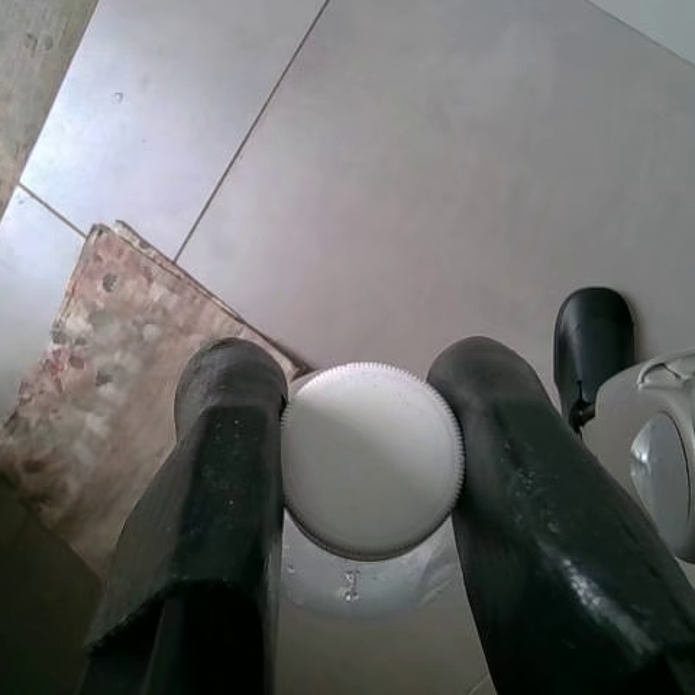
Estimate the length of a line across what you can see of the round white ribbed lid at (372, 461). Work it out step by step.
True size: about 2.7 cm
Edges: (372, 364), (372, 559)
Size in pixels = 559 - 364 = 195 px
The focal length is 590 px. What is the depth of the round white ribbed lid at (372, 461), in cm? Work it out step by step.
Depth = focal length * true size / size in pixels = 590 * 2.7 / 195 = 8.2 cm
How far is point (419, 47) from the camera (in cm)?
58.7
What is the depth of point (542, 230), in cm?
58.8
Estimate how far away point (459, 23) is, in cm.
57.3
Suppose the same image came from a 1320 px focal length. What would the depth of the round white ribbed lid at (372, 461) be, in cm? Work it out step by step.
Depth = focal length * true size / size in pixels = 1320 * 2.7 / 195 = 18.3 cm
